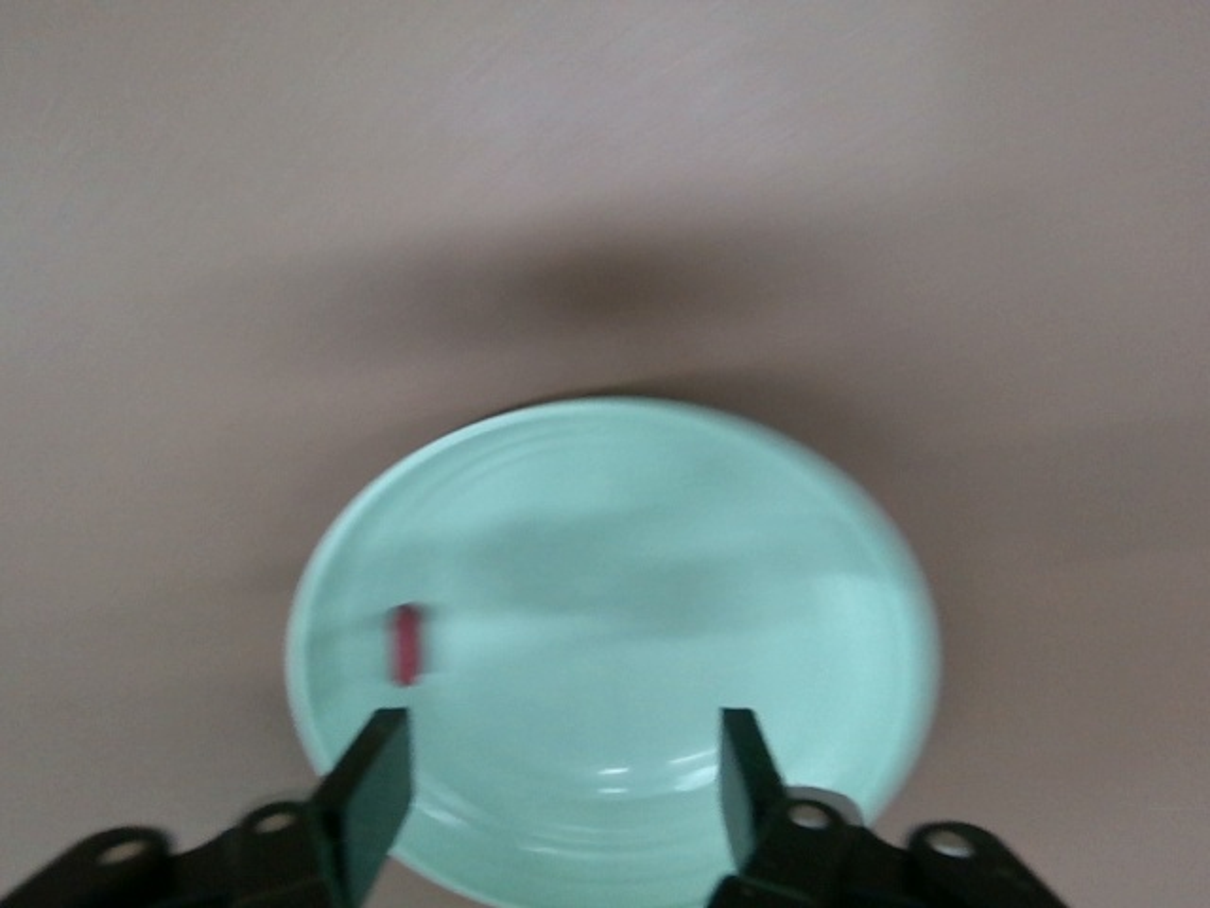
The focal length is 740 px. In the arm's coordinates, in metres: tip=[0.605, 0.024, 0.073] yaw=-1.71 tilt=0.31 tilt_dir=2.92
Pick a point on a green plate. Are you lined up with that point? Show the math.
Green plate: pixel (624, 568)
Spot straight below the gripper: (583, 565)
Offset right in the image ≈ 0.013 m
Offset up in the image ≈ -0.001 m
Image right, in the arm's axes = (cos(yaw), sin(yaw)) = (cos(-1.71), sin(-1.71)) = (-0.139, -0.990)
Image up, in the arm's axes = (-sin(yaw), cos(yaw)) = (0.990, -0.139)
Move = offset right · image right + offset up · image up = 0.013 · (-0.139, -0.990) + (-0.001) · (0.990, -0.139) = (-0.003, -0.013) m
New position = tip + move = (0.605, 0.024) + (-0.003, -0.013) = (0.602, 0.011) m
Distance to move = √((-0.003)² + (-0.013)²) = 0.013 m
Lined up (within 0.02 m)? 0.013 < 0.02, so yes
